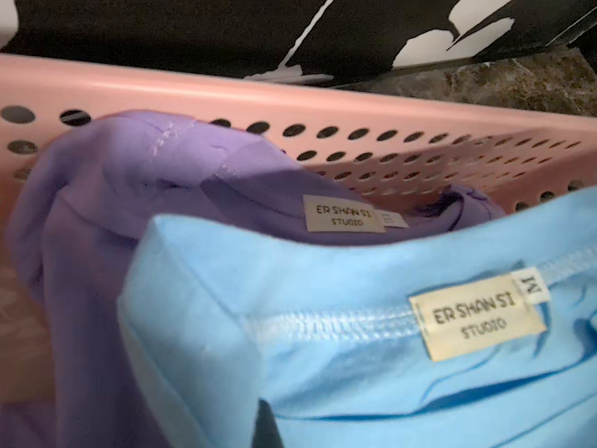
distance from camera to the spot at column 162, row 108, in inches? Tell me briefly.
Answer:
Around 4.4in.
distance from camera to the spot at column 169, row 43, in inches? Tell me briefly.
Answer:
Around 6.9in.
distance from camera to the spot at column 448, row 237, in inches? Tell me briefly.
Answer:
Around 4.9in.
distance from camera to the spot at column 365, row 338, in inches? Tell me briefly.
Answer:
Around 4.4in.
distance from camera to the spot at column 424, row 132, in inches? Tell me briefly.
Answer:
Around 6.9in.
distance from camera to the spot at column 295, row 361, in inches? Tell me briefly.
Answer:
Around 4.1in.
